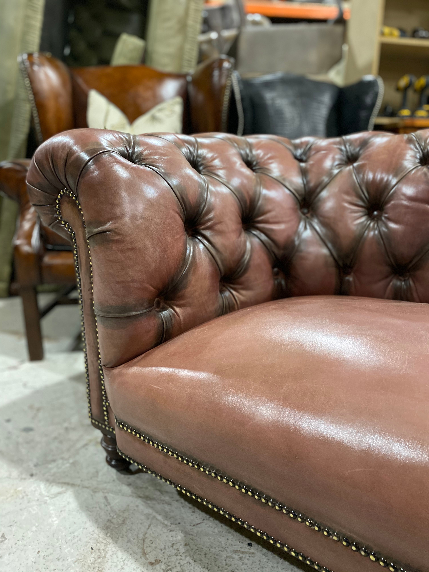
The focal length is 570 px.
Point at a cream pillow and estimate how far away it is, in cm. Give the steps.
Pixel: (142, 123)
Edge pixels: (86, 113), (182, 120)
Apparent span = √((182 − 86)² + (120 − 113)²) = 96 px
Actual span ≈ 41.0 cm
Distance = focal length × actual span / apparent span = 570 × 41.0 / 96 = 243.4 cm
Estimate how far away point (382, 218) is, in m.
1.637
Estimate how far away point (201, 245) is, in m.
1.543
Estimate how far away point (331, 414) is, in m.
1.205
